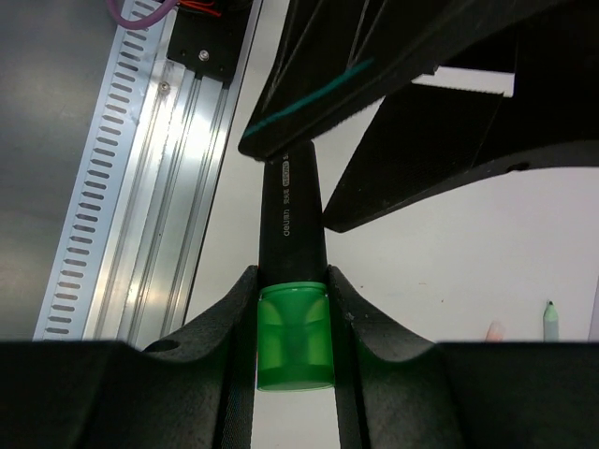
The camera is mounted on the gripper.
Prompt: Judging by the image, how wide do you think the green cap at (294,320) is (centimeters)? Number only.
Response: 1.6

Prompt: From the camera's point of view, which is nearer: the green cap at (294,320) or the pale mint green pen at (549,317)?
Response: green cap

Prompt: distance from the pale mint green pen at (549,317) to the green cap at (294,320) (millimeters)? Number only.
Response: 644

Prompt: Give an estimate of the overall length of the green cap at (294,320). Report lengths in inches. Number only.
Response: 1.4

